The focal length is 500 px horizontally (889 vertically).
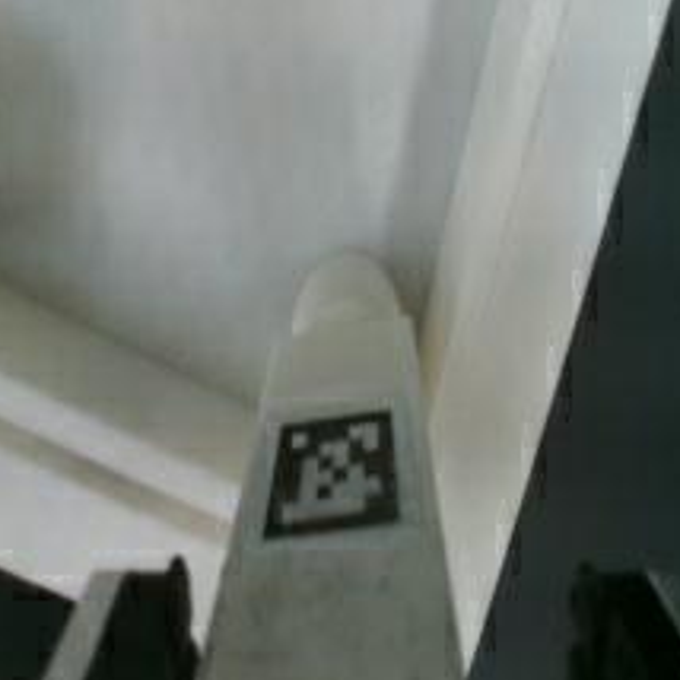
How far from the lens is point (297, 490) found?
79 millimetres

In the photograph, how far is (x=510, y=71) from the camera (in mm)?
106

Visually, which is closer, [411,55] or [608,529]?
[411,55]

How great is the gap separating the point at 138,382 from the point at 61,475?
0.021 metres

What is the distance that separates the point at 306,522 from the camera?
75 mm

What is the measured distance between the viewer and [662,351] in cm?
14.8

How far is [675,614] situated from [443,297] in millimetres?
65

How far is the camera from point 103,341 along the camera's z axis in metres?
0.137

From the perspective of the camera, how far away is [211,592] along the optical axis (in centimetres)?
12.7

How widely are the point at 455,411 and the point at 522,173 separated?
0.112ft

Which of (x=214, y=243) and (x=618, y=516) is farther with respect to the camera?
(x=618, y=516)

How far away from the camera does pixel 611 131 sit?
0.106 m

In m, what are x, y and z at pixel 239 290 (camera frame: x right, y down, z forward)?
(-0.027, -0.008, 0.137)

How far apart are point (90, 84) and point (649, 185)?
0.487 ft

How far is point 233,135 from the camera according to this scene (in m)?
0.130

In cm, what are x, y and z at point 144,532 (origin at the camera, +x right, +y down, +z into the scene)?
(-4.8, 2.6, 12.4)

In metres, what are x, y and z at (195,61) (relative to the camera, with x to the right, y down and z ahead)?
(-0.036, -0.039, 0.127)

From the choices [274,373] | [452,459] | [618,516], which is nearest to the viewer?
[274,373]

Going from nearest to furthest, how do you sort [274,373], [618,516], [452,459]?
[274,373] → [452,459] → [618,516]

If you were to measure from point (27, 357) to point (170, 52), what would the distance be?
0.054 metres

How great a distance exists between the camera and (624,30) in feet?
0.334
